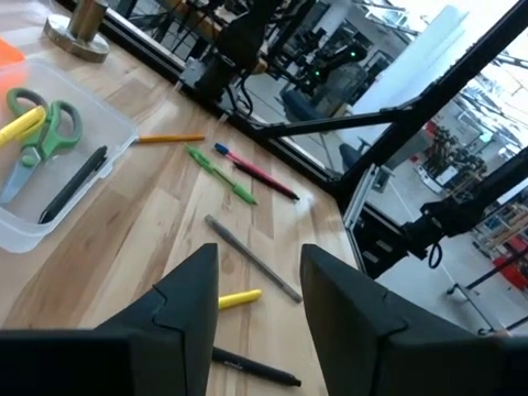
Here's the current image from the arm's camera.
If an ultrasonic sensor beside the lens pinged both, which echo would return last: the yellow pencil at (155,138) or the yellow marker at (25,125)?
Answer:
the yellow pencil
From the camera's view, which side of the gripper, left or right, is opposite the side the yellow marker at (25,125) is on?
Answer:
right
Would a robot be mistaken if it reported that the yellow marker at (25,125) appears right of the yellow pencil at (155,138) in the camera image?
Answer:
yes
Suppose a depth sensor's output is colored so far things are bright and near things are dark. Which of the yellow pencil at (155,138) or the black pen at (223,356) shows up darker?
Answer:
the black pen
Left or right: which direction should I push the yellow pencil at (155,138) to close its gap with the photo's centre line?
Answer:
right
